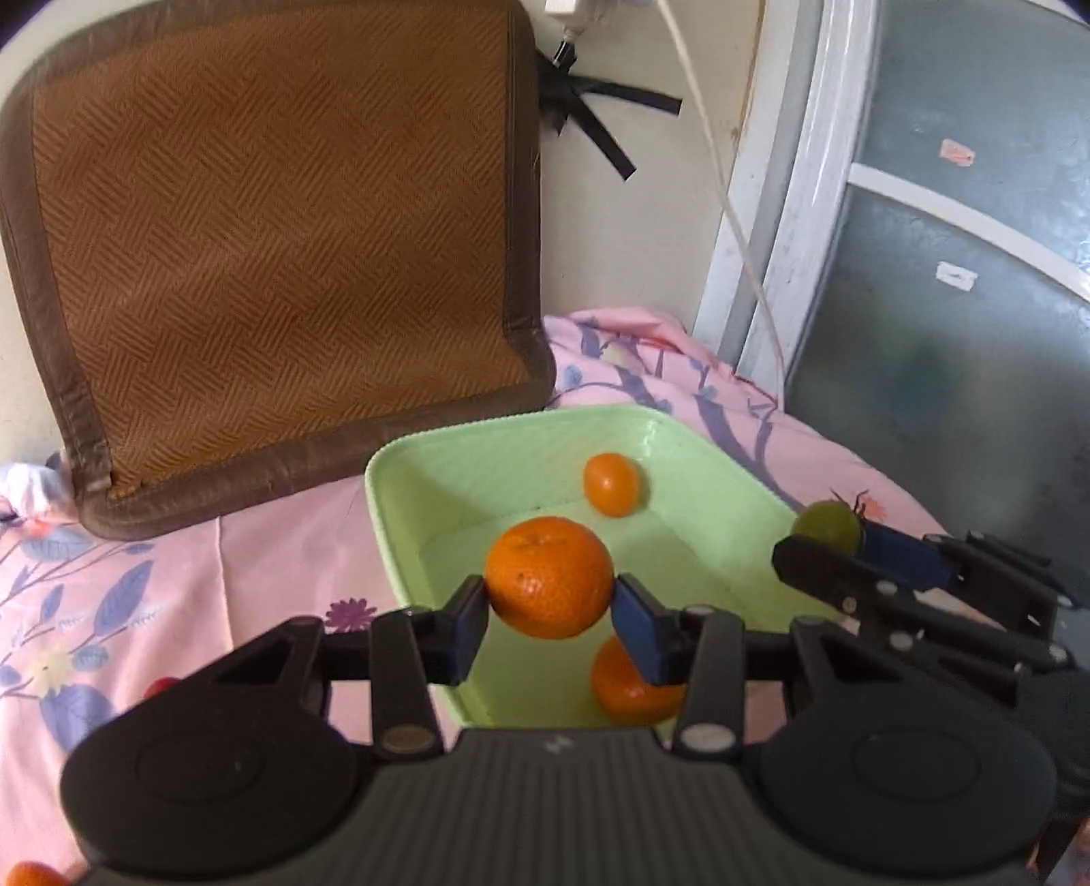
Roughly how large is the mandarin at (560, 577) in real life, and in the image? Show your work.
Actual span ≈ 3.6 cm
Edge pixels: (484, 577), (614, 577)
Span in the image = 614 - 484 = 130 px
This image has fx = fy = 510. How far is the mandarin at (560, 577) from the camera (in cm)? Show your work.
Distance from the camera = focal length * actual span / span in the image = 510 * 3.6 / 130 = 14.1 cm
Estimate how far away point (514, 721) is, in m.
0.178
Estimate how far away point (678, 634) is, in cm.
10.6
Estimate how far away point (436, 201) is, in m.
0.304
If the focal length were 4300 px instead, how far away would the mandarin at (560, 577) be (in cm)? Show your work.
Distance from the camera = focal length * actual span / span in the image = 4300 * 3.6 / 130 = 119.1 cm
